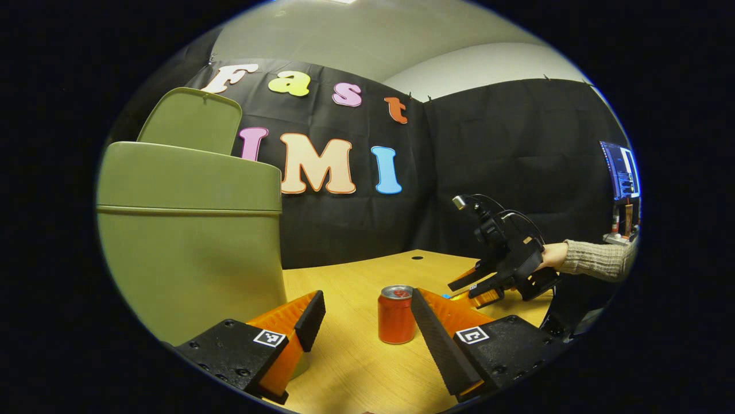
<question>I'd like the distance from the camera to the spot at [370, 241]. Measure in inches. A rough figure will do. Tell me briefly.</question>
<answer>The depth is 33 inches.</answer>
<question>Tell me the distance between the camera and the spot at [290, 198]. Measure in inches. A rough figure will do. Tell me briefly.</question>
<answer>26 inches.</answer>
<question>How much further from the lens than the spot at [363, 286] is the spot at [271, 111]? Measure in inches. A rough figure will do. Tell me briefly.</question>
<answer>Something like 4 inches.</answer>
<question>What's the distance from my viewpoint to the spot at [368, 71]? Measure in inches. A rough figure will do. Tell me briefly.</question>
<answer>66 inches.</answer>
<question>Length of the straight line joining the spot at [363, 286] and the spot at [282, 223]? Measure in inches. A rough figure will do. Tell me briefly.</question>
<answer>Straight line: 15 inches.</answer>
<question>At what distance from the camera does the spot at [295, 252] appear? Measure in inches. A rough figure will do. Tell me briefly.</question>
<answer>That's 26 inches.</answer>
<question>Depth estimate for the spot at [282, 223], please. Measure in inches. A rough figure will do. Tell me briefly.</question>
<answer>The depth is 25 inches.</answer>
